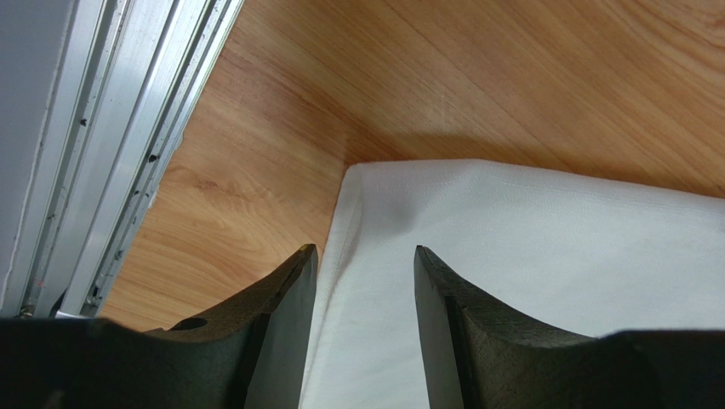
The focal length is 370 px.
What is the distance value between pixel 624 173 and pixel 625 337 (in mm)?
165

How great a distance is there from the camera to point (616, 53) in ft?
0.438

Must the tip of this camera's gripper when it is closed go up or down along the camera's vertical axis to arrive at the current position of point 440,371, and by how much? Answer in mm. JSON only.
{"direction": "down", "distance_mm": 24}

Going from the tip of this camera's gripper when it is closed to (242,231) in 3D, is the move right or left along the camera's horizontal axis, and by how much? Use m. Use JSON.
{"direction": "left", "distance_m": 0.058}

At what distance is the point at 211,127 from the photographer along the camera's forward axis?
142 millimetres

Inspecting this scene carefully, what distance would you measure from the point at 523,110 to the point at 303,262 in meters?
0.103

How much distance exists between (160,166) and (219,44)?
72 millimetres

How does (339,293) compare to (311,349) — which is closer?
(339,293)

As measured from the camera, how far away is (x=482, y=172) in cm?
15.7

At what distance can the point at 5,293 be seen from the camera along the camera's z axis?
23.0 centimetres

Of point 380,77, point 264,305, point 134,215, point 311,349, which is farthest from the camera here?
point 311,349

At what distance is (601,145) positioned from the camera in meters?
0.157

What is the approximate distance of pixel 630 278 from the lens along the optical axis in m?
0.213

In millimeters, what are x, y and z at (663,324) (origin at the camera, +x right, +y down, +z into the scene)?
(199, 78, 245)

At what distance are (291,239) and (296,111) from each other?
0.213 feet

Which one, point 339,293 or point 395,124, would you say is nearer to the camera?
point 395,124

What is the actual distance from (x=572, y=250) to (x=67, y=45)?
0.252m

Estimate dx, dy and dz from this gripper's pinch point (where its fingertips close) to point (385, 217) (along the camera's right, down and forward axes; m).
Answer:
(0.009, -0.014, 0.021)

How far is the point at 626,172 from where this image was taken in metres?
0.166

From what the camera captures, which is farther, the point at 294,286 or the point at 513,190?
the point at 513,190

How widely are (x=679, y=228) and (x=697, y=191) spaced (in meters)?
0.023

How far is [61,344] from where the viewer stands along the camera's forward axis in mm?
32

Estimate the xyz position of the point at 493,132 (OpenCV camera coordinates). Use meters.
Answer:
(0.051, -0.031, 0.150)

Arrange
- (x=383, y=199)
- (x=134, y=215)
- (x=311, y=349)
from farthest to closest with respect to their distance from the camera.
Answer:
(x=311, y=349) > (x=134, y=215) > (x=383, y=199)

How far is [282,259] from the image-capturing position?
0.184 metres

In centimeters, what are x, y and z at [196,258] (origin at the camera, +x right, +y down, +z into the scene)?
(-8.4, 2.5, 18.0)

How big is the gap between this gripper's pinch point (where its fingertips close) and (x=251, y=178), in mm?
57
